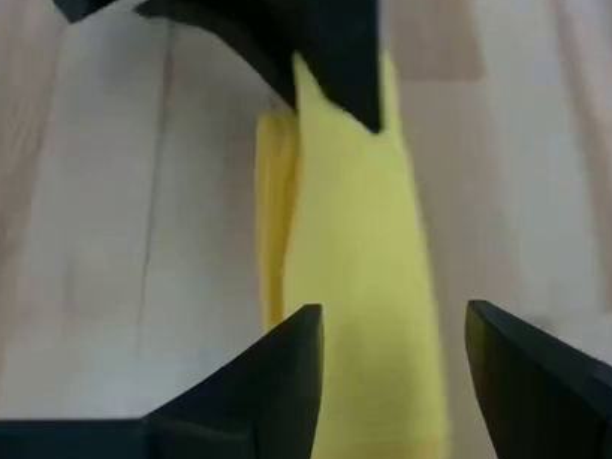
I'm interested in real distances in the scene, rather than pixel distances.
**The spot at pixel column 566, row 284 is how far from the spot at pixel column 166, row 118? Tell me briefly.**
16.5 cm or so.

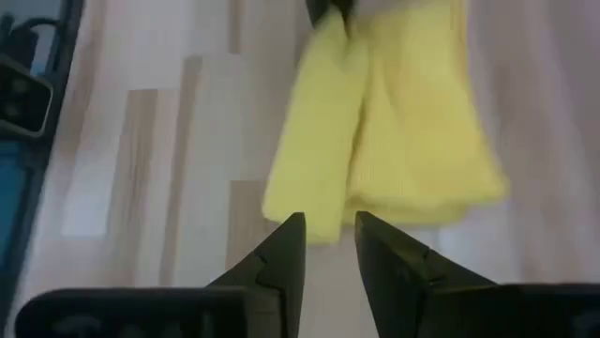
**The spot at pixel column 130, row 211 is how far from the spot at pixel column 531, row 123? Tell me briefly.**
27.5 cm or so.

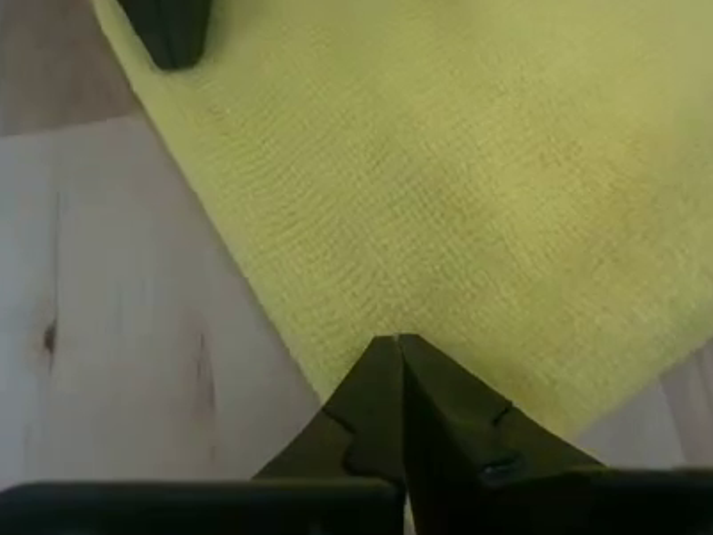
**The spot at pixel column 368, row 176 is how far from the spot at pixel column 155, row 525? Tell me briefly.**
9.7 cm or so.

